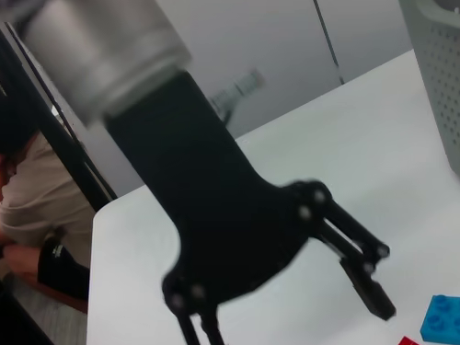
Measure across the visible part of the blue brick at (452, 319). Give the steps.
Actual size ~ 3.1 cm
Opposite edges: (449, 344), (456, 296)
Size in pixels = sqrt((456 - 449)**2 + (344 - 296)**2) = 49 px
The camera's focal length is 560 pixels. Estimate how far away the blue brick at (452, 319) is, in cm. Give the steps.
Distance = focal length * actual size / size in pixels = 560 * 3.1 / 49 = 35.4 cm
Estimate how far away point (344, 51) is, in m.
0.817
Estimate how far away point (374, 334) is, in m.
0.368
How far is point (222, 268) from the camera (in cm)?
27.1
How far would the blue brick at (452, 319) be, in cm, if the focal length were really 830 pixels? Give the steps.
Distance = focal length * actual size / size in pixels = 830 * 3.1 / 49 = 52.5 cm
